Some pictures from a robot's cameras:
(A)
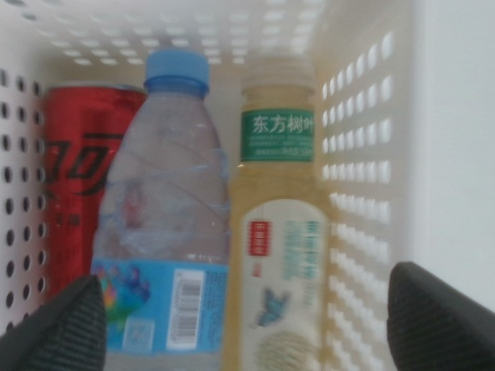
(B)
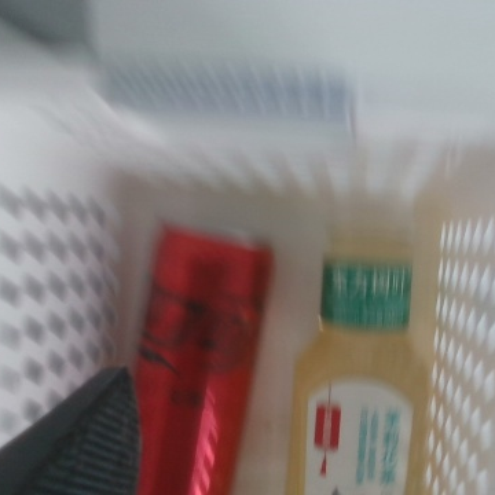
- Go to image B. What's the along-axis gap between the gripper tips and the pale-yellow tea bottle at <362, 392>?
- 0.109 m.
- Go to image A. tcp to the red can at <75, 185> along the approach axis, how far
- 0.125 m.
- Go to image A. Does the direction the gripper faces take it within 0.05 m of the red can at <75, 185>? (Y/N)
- N.
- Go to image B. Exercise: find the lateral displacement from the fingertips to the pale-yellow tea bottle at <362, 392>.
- 0.015 m right.
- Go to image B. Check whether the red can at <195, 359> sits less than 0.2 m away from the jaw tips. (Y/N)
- Y.
